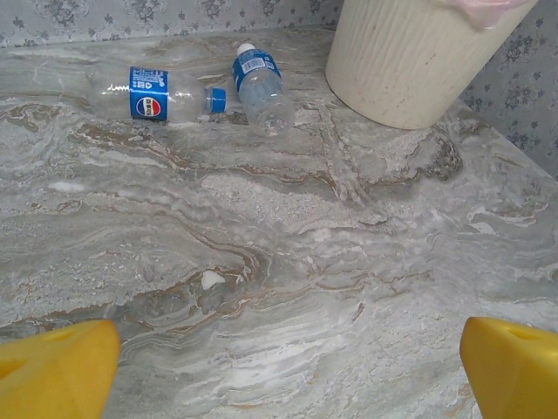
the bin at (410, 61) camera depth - 17.7 in
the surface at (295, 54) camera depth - 24.1 in
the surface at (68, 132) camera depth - 15.4 in
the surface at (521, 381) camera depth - 2.8 in
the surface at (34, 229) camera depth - 12.4 in
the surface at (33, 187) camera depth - 13.4 in
